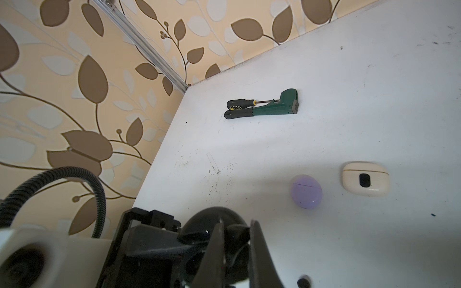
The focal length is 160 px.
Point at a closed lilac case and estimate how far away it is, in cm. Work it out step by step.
Pixel: (306, 191)
Endpoints: (300, 207), (312, 177)
Size in pixels = √((312 - 300)² + (207 - 177)²) = 32 px
Real size ≈ 5.3 cm
Distance = focal length × real size / size in pixels = 160 × 5.3 / 32 = 26.5 cm
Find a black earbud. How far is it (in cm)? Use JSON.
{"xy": [237, 236], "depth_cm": 9.3}
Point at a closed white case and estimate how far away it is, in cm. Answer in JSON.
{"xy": [366, 182], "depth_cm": 22.8}
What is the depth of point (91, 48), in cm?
55.9
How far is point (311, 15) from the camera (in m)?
0.49
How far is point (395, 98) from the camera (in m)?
0.28
